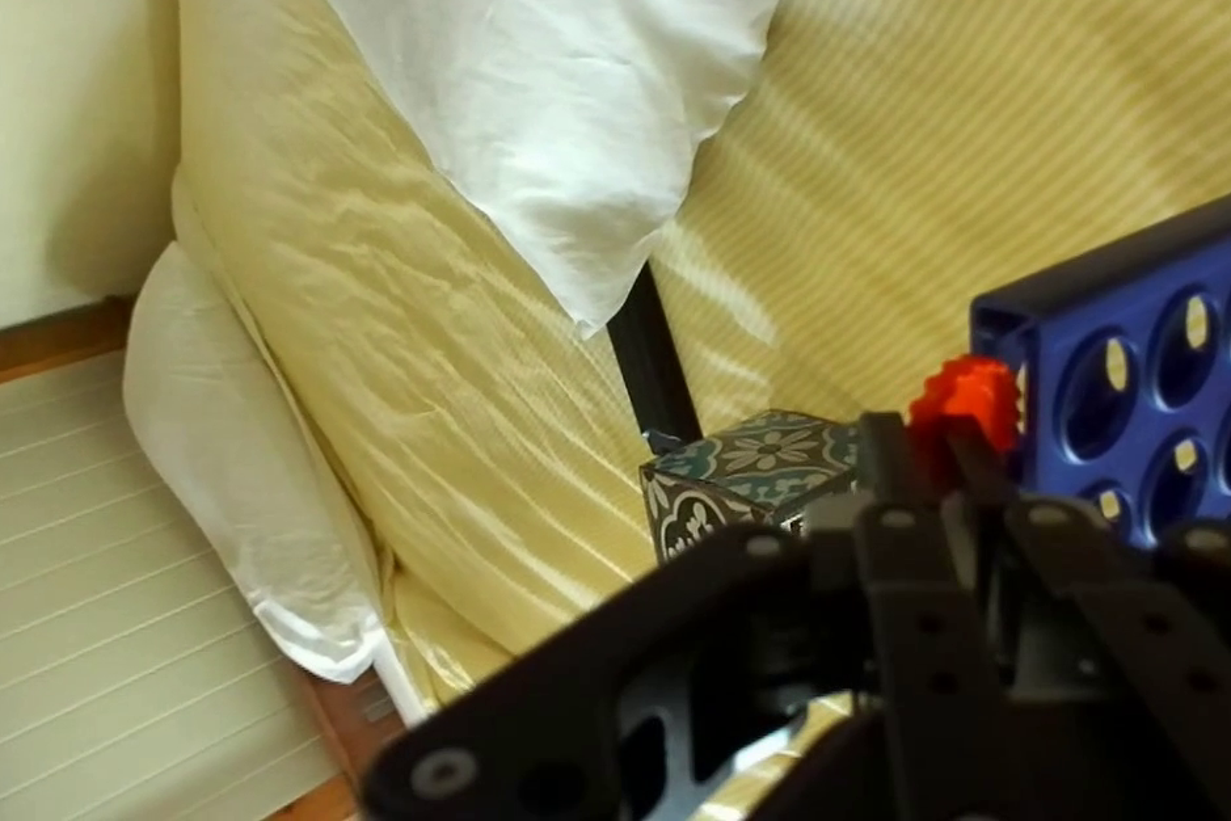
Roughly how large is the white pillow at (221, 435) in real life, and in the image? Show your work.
True size ≈ 64.5 cm
Endpoints: (137, 297), (365, 668)
Size in pixels = √((365 - 137)² + (668 - 297)²) = 435 px
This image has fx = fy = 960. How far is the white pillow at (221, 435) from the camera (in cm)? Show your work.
Distance = focal length × true size / size in pixels = 960 × 64.5 / 435 = 142.3 cm
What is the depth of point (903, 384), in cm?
51.6
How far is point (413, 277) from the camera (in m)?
0.974
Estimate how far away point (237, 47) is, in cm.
110.1
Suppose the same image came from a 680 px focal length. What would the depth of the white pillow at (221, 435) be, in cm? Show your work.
Distance = focal length × true size / size in pixels = 680 × 64.5 / 435 = 100.8 cm
